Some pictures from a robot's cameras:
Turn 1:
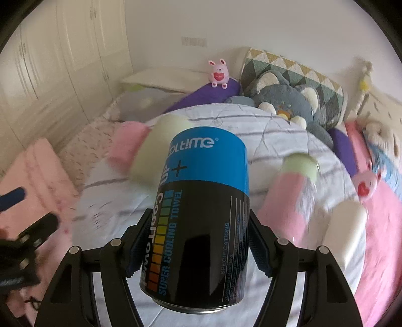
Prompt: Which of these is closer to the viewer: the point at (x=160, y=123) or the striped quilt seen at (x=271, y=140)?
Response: The point at (x=160, y=123)

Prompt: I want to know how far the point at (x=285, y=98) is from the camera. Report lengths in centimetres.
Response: Approximately 63.1 centimetres

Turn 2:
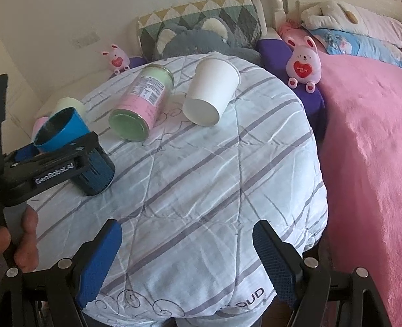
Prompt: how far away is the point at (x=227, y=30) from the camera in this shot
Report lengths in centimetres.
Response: Approximately 82.9 centimetres

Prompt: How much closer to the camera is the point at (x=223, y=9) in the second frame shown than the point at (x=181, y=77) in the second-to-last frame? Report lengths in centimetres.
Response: 28.5 centimetres

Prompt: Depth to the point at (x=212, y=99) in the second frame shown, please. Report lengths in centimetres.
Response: Approximately 24.4 centimetres

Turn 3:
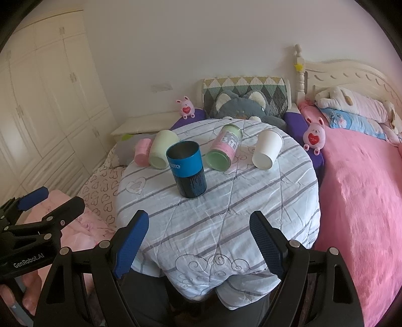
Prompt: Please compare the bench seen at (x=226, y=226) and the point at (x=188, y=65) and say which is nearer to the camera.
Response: The bench seen at (x=226, y=226)

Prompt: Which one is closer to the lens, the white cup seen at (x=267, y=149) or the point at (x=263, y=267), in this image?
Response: The point at (x=263, y=267)

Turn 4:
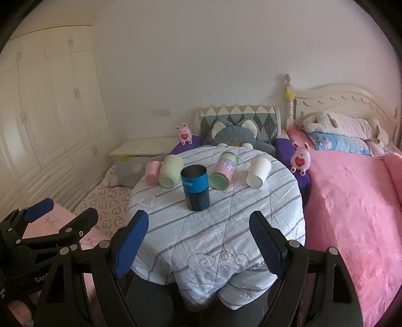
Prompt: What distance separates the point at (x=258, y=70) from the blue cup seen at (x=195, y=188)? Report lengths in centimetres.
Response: Approximately 128.1 centimetres

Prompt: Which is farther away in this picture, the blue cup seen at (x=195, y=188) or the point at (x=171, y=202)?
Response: The point at (x=171, y=202)

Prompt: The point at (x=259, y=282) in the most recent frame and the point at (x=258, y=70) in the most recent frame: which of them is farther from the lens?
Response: The point at (x=258, y=70) in the most recent frame

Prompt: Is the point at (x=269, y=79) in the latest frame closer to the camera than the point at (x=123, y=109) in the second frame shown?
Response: No

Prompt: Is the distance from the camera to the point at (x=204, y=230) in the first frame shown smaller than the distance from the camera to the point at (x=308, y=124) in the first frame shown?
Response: Yes

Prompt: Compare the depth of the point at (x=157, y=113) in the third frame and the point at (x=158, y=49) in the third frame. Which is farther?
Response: The point at (x=157, y=113) in the third frame

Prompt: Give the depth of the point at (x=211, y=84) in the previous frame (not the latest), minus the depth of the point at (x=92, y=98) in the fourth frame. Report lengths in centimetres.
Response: -43.4 centimetres

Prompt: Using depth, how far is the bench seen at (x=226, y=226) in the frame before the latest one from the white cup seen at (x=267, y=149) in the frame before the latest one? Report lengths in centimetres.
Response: Approximately 19.6 centimetres

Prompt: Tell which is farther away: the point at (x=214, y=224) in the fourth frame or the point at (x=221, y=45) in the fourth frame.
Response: The point at (x=221, y=45) in the fourth frame

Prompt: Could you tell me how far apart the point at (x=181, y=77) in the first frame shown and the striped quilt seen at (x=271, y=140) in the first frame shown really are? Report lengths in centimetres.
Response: Approximately 112.2 centimetres

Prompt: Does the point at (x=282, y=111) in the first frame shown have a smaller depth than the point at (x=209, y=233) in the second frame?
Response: No

